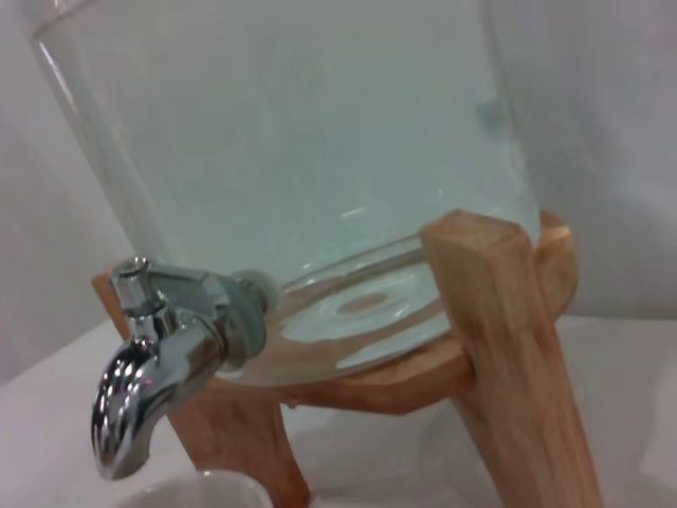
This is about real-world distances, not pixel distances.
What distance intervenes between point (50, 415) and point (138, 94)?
0.402m

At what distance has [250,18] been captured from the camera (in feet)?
0.641

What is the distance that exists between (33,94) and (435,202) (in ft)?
1.805

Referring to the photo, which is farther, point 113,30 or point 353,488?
point 353,488

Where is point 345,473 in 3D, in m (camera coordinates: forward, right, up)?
(0.333, 0.000, -0.113)

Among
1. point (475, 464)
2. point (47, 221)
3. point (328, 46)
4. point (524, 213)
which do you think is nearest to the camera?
point (328, 46)

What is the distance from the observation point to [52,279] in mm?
762

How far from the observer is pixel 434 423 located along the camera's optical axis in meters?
0.347

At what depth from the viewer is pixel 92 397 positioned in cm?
52.6

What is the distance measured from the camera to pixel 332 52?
205 mm

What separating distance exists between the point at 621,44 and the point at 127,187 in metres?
0.240

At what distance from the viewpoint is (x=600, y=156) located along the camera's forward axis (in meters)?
0.345

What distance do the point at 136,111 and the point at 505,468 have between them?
16.9 cm

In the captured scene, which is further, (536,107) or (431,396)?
(536,107)

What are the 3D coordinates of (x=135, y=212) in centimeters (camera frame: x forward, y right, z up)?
(22.2, -7.2, 1.5)

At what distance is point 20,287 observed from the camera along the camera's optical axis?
792mm

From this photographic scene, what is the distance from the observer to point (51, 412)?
52.6cm

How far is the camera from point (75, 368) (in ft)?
1.954

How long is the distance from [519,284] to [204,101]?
0.113 m

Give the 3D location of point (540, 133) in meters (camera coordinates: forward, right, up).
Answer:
(0.358, 0.108, 0.068)

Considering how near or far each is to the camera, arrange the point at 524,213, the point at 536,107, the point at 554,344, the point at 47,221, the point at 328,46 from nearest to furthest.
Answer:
the point at 554,344 → the point at 328,46 → the point at 524,213 → the point at 536,107 → the point at 47,221

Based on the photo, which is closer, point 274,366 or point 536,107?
point 274,366
